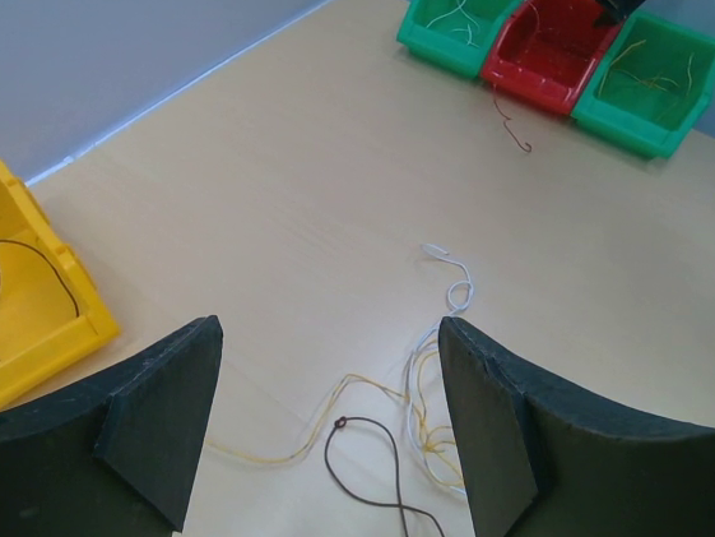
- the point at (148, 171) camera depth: 515 millimetres
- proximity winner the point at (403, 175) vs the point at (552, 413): the point at (552, 413)
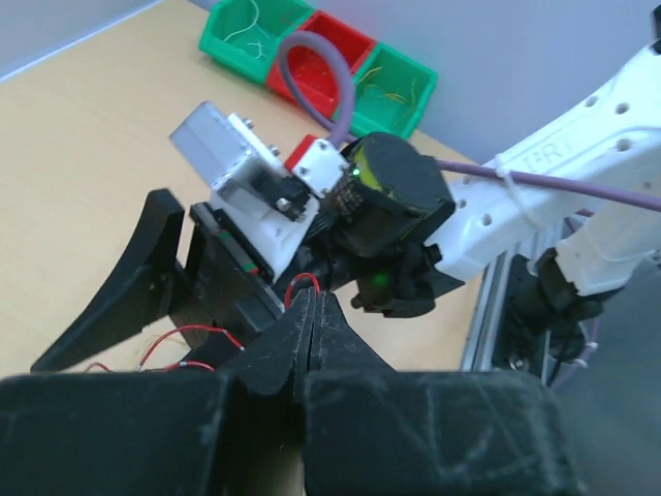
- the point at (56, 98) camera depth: 535 millimetres
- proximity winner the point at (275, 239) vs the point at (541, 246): the point at (275, 239)
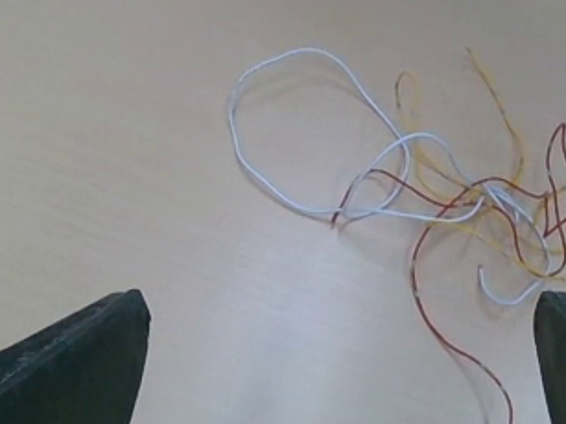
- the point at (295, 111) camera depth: 404 millimetres
